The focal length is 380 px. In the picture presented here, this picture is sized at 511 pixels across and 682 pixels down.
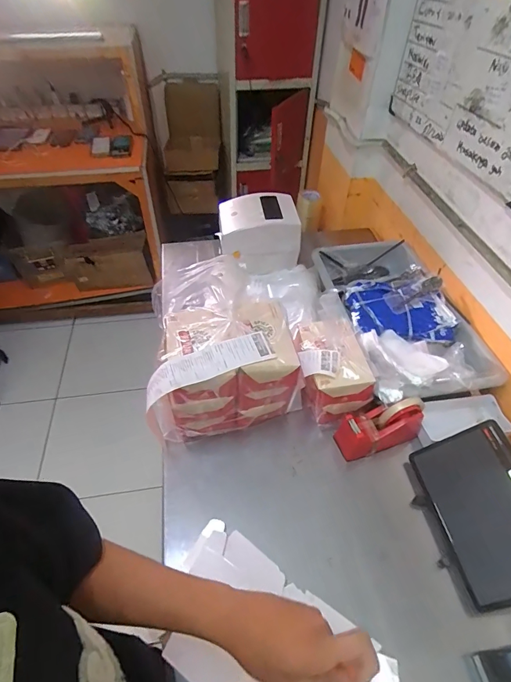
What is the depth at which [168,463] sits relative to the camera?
75.6 centimetres

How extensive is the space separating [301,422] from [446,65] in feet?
2.701

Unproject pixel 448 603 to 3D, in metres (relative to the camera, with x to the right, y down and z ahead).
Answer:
(0.298, 0.405, 0.589)

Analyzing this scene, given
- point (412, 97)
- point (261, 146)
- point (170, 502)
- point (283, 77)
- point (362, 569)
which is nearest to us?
point (362, 569)

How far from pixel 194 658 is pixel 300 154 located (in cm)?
182.3

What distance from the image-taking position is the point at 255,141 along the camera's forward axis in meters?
1.790

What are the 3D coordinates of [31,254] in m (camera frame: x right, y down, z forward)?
(-1.127, -0.437, 1.922)

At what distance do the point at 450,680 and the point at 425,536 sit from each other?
18.4cm

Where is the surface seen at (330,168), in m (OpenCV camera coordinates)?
(0.250, -0.578, 1.278)

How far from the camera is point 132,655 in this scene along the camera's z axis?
1.644ft

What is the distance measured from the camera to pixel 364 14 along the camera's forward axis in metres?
1.016

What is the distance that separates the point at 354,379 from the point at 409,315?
0.814ft

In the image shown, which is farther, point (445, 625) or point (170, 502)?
point (170, 502)

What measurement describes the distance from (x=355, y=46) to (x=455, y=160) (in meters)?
0.492

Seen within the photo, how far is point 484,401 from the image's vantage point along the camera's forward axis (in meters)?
0.778

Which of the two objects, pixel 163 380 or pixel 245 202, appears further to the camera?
pixel 245 202

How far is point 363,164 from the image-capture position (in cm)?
116.3

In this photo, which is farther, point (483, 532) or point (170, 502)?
point (170, 502)

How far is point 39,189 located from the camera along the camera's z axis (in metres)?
1.732

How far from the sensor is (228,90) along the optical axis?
1.530 meters

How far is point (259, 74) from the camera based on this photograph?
1.502m

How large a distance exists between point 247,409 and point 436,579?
414 millimetres

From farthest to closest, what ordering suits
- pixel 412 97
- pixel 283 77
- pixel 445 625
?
pixel 283 77 → pixel 412 97 → pixel 445 625
